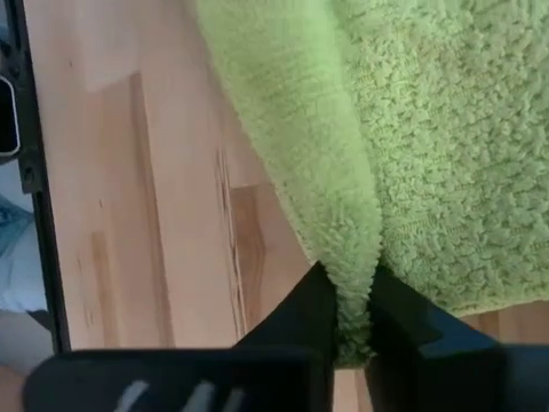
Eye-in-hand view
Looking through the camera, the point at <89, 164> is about nineteen centimetres away.
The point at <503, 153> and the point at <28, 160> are twenty-four centimetres apart.
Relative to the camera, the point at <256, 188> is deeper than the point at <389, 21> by four centimetres.
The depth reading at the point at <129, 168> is seventeen centimetres.
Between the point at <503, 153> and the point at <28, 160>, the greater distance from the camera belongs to the point at <28, 160>.
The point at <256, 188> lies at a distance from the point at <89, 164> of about ten centimetres.
